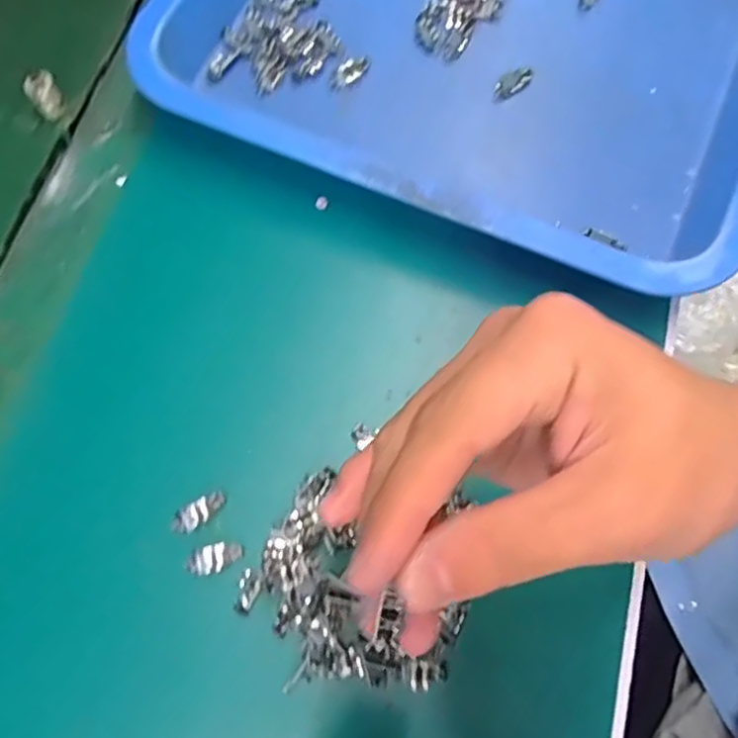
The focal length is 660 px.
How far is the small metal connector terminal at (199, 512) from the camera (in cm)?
30.7
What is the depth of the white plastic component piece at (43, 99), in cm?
37.9
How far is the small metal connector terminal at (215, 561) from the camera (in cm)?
29.9
